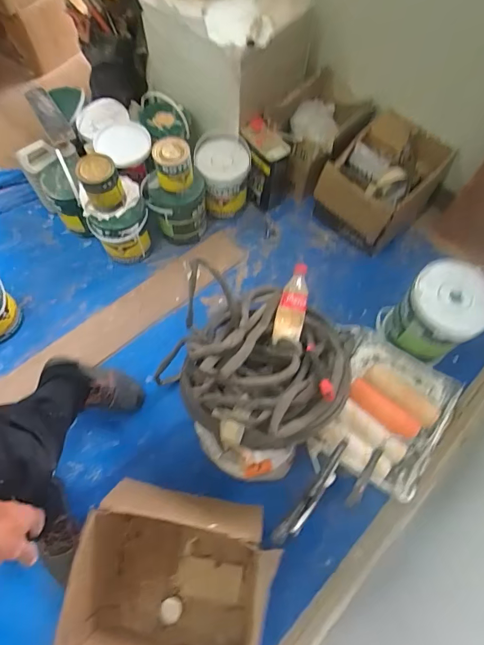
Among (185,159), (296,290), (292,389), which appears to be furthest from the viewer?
(185,159)

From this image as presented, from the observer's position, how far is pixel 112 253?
1342 mm

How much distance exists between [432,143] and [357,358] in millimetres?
858

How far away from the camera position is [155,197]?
4.150ft

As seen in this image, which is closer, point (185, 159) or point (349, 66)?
point (185, 159)

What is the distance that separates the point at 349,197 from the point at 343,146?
22.2 centimetres

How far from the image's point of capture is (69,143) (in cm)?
126.6

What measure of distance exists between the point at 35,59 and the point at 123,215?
978mm

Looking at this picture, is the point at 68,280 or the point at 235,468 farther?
the point at 68,280

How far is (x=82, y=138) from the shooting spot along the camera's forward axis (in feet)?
4.246

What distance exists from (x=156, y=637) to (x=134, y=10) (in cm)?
173.5

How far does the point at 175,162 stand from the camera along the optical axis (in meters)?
1.142

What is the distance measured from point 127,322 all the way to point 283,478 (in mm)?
656

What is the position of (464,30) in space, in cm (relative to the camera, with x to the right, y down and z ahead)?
(63.3, -83.3, 116.9)

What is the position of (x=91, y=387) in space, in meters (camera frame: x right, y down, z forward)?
(-0.392, 0.170, 1.068)

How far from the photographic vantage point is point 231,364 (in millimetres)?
821

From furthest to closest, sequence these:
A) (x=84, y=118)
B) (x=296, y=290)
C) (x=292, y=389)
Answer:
(x=84, y=118) → (x=296, y=290) → (x=292, y=389)

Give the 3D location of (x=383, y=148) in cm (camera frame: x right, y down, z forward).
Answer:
(48.6, -59.8, 140.6)

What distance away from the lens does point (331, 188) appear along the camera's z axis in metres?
1.376

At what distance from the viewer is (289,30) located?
1.264 meters

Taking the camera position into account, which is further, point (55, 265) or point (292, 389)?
point (55, 265)

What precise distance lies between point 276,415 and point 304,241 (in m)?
0.862

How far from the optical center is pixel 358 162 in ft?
4.460
